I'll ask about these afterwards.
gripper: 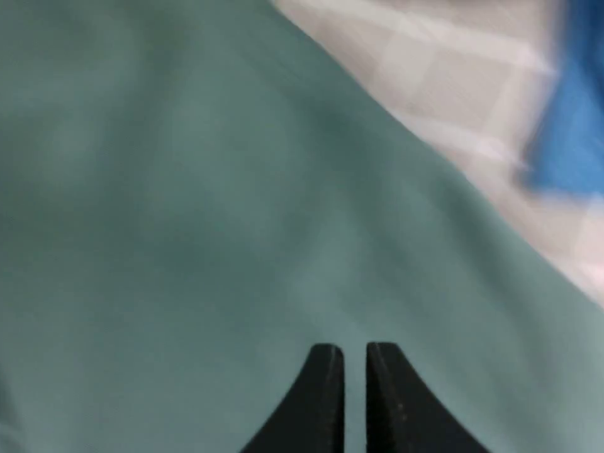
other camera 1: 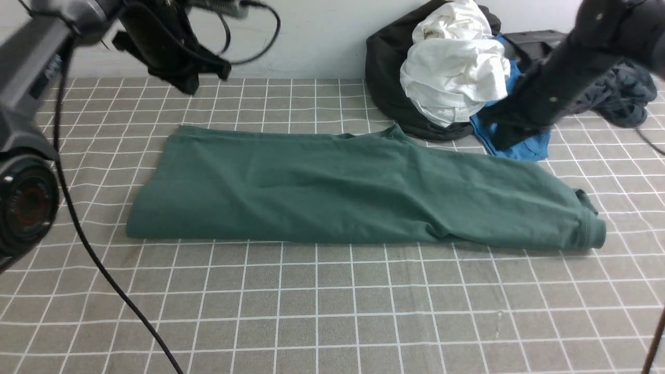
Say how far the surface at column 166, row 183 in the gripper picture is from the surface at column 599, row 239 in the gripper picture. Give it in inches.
5.8 inches
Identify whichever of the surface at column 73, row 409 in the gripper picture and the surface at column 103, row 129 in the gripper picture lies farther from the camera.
The surface at column 73, row 409 in the gripper picture
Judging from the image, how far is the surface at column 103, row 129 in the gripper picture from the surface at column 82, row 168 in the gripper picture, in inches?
0.6 inches
